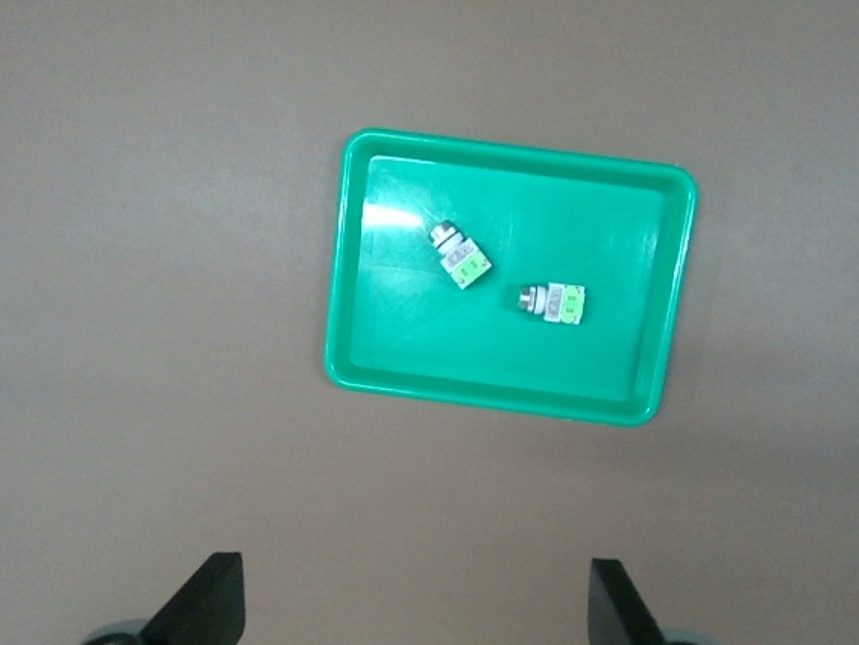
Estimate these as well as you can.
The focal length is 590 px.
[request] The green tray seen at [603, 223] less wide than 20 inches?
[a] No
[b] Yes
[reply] b
